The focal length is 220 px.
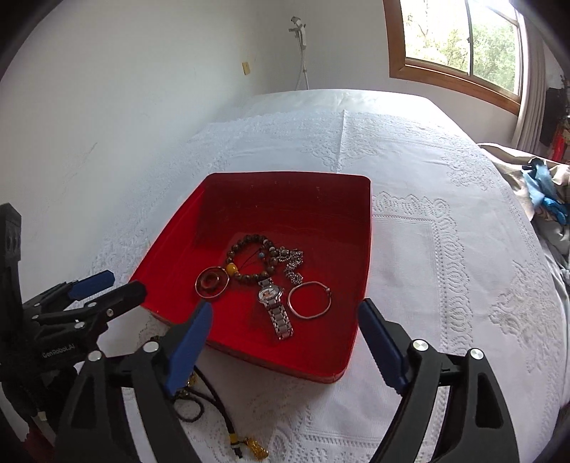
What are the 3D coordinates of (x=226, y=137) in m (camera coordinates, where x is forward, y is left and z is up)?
(0.612, 0.183, 0.330)

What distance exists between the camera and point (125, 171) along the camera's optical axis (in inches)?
20.13

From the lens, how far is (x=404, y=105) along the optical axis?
0.644 m

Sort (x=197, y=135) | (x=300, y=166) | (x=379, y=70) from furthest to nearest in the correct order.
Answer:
(x=379, y=70) > (x=197, y=135) > (x=300, y=166)

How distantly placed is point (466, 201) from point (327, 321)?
326 mm

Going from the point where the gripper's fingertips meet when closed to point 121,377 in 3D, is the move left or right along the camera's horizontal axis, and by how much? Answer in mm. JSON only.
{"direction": "left", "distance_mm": 60}

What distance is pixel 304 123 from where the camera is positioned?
0.577 meters

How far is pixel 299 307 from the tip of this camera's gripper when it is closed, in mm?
112

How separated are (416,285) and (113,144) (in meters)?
0.772

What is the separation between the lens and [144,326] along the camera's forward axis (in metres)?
0.246

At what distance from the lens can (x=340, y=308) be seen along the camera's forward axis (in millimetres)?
224

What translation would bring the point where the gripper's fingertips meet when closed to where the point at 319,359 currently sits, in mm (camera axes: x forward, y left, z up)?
(64, -34, -79)

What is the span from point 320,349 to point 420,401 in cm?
17.1

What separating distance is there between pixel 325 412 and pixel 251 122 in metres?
0.781

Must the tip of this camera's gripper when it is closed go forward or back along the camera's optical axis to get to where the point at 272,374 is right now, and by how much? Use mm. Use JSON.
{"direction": "forward", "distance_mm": 62}

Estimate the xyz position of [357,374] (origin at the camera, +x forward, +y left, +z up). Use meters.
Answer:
(0.175, -0.070, -0.126)

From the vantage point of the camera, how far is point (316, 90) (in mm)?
904

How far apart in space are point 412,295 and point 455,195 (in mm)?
231

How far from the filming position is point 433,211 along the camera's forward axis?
0.925 feet

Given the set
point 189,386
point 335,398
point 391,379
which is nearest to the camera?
point 391,379

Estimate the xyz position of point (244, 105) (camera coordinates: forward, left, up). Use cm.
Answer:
(88.9, 19.0, 66.2)

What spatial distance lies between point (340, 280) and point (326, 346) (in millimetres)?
79

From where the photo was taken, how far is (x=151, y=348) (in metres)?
0.067

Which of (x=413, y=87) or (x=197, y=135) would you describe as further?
(x=413, y=87)

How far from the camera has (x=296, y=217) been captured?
0.324 meters

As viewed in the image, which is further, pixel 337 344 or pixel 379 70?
pixel 379 70

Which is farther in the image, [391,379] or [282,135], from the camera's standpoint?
[282,135]
